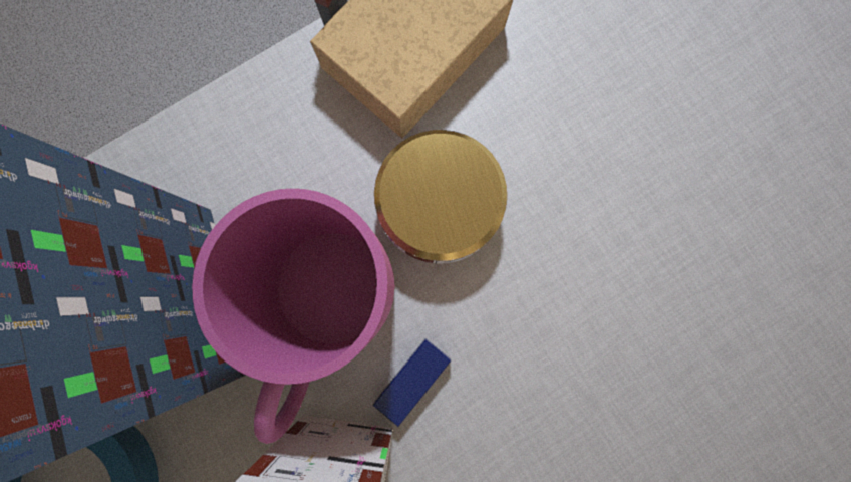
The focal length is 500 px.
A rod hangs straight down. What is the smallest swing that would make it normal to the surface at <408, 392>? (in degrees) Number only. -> 0
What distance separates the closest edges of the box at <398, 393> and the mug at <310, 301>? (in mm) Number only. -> 28
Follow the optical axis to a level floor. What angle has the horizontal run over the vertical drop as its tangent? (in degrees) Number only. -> 6
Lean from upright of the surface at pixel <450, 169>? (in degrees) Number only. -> 90
